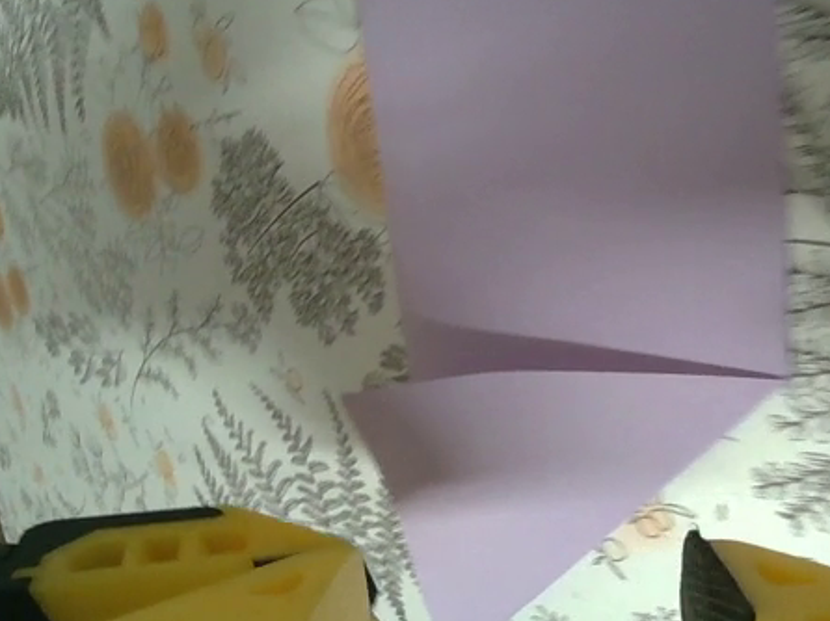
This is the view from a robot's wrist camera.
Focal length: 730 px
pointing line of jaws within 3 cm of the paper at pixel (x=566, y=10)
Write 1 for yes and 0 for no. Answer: 0
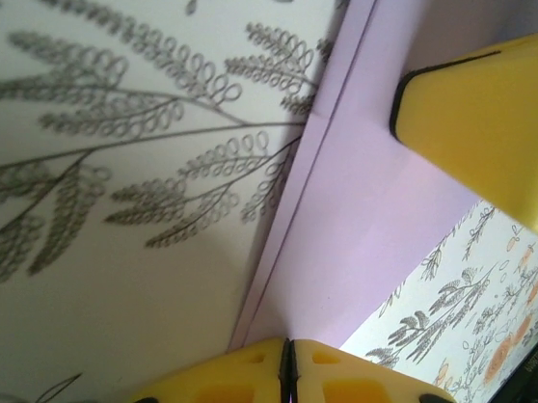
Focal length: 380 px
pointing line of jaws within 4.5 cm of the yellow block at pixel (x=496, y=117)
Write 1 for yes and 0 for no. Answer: 0
